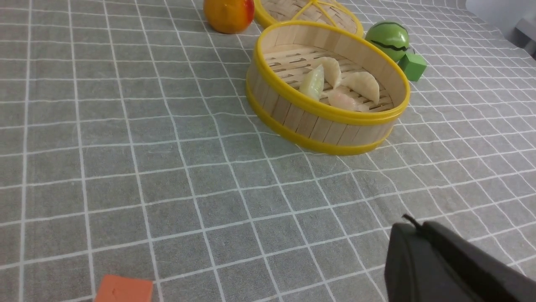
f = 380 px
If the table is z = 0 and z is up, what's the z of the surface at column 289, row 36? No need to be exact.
6 centimeters.
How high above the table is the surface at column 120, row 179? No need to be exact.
0 centimeters.
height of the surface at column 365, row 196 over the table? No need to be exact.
0 centimeters.
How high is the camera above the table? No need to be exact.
31 centimeters.
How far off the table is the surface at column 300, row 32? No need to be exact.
6 centimeters.
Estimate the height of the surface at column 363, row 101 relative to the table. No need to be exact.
4 centimeters.
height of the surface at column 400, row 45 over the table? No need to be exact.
8 centimeters.
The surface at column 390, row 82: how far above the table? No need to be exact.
7 centimeters.
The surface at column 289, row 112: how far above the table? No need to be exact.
5 centimeters.
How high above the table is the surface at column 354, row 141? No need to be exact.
3 centimeters.
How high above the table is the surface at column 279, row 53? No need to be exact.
3 centimeters.
